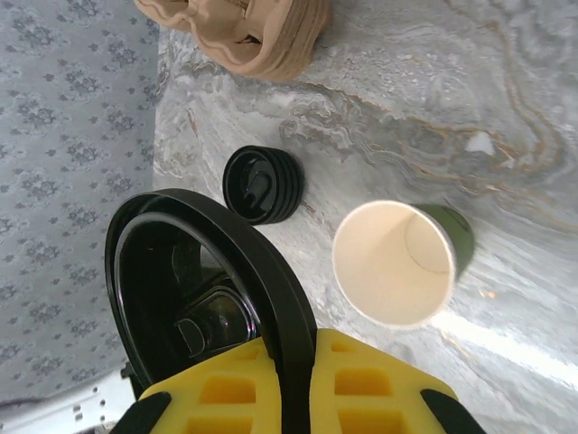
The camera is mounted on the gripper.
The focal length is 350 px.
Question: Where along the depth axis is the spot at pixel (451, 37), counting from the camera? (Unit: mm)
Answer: Approximately 295 mm

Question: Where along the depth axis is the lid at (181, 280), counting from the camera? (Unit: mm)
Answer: Approximately 139 mm

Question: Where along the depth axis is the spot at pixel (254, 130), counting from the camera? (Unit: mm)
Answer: Approximately 460 mm

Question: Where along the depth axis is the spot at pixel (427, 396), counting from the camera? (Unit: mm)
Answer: Approximately 60 mm

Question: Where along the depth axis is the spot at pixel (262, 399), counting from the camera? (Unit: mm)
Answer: Approximately 62 mm

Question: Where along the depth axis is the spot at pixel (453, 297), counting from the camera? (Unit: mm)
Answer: Approximately 319 mm

